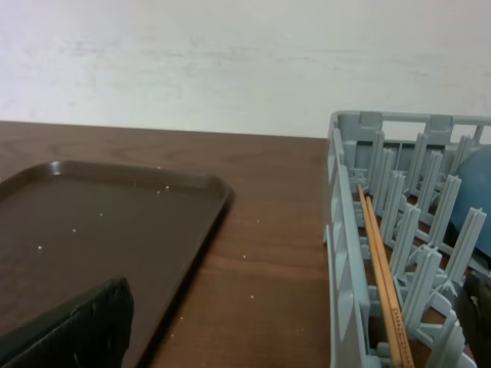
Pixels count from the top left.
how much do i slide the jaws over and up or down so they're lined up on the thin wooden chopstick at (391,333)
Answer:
0.076 metres right, 0.136 metres down.
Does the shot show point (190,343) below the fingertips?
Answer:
Yes.
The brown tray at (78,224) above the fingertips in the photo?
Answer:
Yes.
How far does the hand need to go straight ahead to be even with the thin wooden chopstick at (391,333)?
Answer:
0.108 metres.
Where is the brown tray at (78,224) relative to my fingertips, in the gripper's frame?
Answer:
0.246 metres left, 0.131 metres down, 0.252 metres forward.
